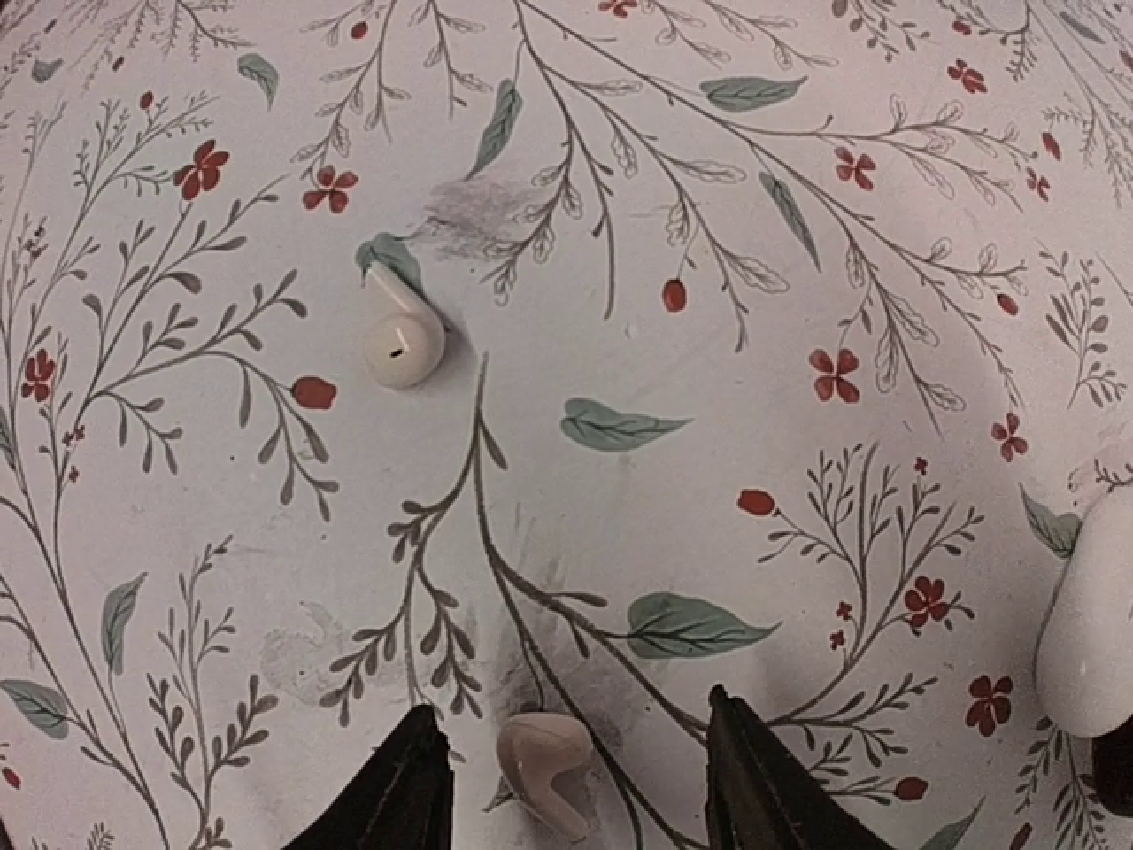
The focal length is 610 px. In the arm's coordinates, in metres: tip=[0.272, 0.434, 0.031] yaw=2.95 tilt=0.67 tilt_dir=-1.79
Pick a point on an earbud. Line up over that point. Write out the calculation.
Earbud: at (540, 744)
Spot straight below the gripper: (574, 701)
Error right in the image ≈ -0.007 m
Error up in the image ≈ -0.006 m
Image right, in the arm's axes = (cos(yaw), sin(yaw)) = (cos(2.95), sin(2.95)) = (-0.982, 0.190)
Image up, in the arm's axes = (-sin(yaw), cos(yaw)) = (-0.190, -0.982)
Move = error right · image right + error up · image up = -0.007 · (-0.982, 0.190) + (-0.006) · (-0.190, -0.982) = (0.008, 0.005) m
Goal = tip + move = (0.272, 0.434) + (0.008, 0.005) = (0.280, 0.439) m
Length of the move = √(0.008² + 0.005²) = 0.009 m
Lined up already (within 0.02 m)? 0.009 < 0.02, so yes
